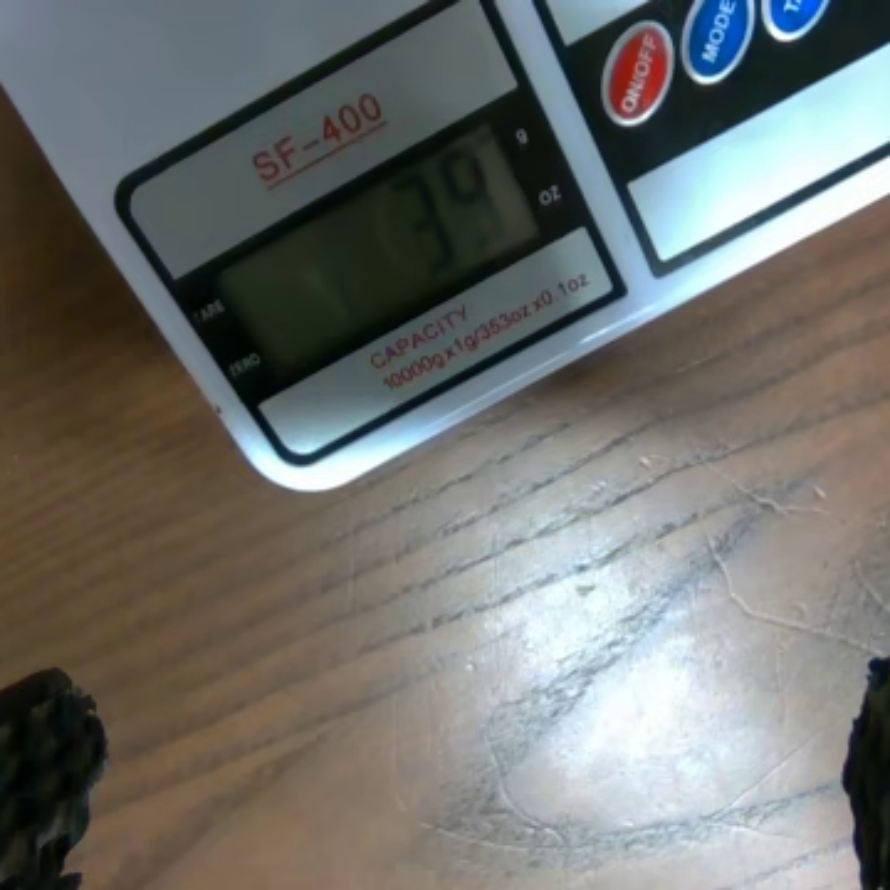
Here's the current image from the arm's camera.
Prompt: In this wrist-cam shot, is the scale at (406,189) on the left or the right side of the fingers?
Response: Left.

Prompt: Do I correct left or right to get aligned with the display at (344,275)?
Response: Left.

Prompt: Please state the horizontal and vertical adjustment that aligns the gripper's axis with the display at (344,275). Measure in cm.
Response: Left 2.2cm and up 3.8cm.

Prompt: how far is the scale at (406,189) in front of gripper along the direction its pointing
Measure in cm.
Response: 6.6cm.

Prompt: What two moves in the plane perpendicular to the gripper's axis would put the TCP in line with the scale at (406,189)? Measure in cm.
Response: Left 1.1cm and up 5.2cm.

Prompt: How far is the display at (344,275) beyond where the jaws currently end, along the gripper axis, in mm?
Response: 64mm.

